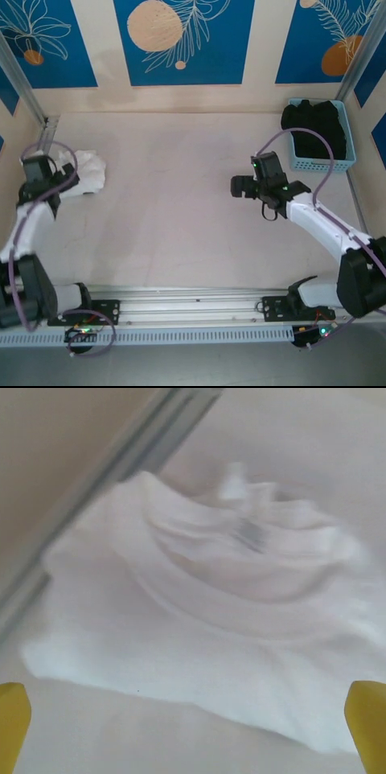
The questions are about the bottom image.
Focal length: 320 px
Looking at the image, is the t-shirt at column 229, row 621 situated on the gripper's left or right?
That's right.

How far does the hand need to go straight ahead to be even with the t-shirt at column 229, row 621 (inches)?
3.7 inches more.

